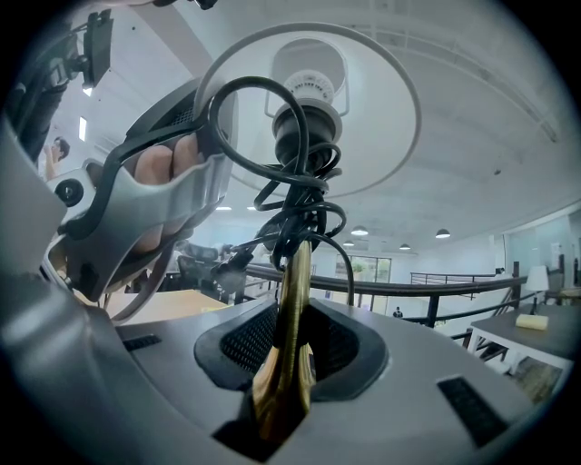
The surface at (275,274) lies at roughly 90.1 centimeters from the camera.
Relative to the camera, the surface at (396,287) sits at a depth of 68.4 centimeters.
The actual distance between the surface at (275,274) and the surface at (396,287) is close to 77.9 centimeters.
